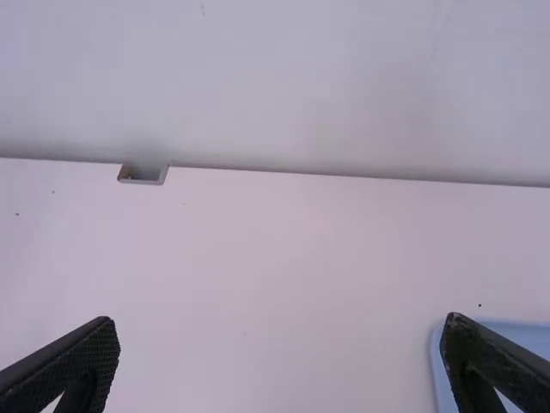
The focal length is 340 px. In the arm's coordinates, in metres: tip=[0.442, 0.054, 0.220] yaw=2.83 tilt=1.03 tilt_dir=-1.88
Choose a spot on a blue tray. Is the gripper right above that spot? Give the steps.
Blue tray: pixel (531, 335)
Spot straight below the gripper: (283, 401)
Error right in the picture ≈ 0.249 m
Error up in the picture ≈ 0.055 m
Picture right, in the arm's axes = (cos(yaw), sin(yaw)) = (cos(2.83), sin(2.83)) = (-0.952, 0.307)
Picture up, in the arm's axes = (-sin(yaw), cos(yaw)) = (-0.307, -0.952)
Move = error right · picture right + error up · picture up = 0.249 · (-0.952, 0.307) + 0.055 · (-0.307, -0.952) = (-0.254, 0.024) m
Goal = tip + move = (0.442, 0.054) + (-0.254, 0.024) = (0.188, 0.078) m
Distance to move = √((-0.254)² + 0.024²) = 0.255 m
Lined up (within 0.02 m)? 0.255 ≥ 0.02, so no
